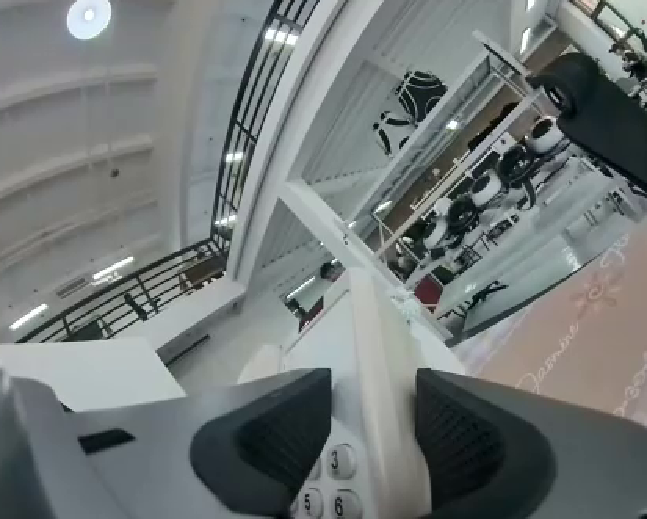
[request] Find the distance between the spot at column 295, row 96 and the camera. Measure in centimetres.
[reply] 189.7
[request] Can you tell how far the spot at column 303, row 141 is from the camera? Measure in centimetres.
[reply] 208.8
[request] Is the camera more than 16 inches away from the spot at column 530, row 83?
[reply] Yes.
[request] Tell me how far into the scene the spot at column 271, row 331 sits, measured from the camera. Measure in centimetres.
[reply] 510.2
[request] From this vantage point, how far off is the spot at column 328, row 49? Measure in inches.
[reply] 59.6
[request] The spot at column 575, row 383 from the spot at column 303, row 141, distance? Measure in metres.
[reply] 2.345
